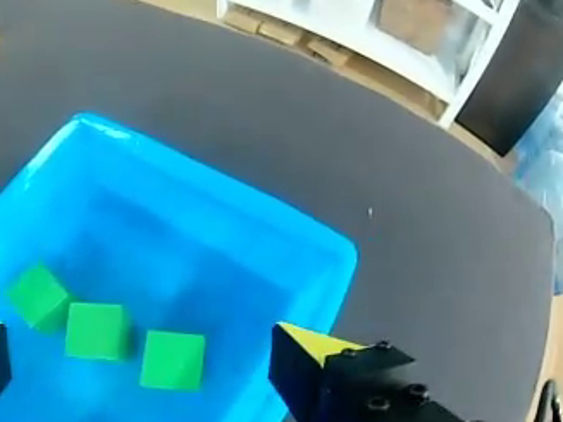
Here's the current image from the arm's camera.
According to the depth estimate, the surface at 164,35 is 32.5 centimeters from the camera.
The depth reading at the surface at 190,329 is 20.1 centimeters.
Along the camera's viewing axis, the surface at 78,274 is 19.9 centimeters out.
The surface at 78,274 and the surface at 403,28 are 151.1 centimeters apart.
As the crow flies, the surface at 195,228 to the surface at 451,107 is 142.8 centimeters.
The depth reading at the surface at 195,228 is 21.5 centimeters.
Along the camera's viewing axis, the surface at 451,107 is 134.0 centimeters out.
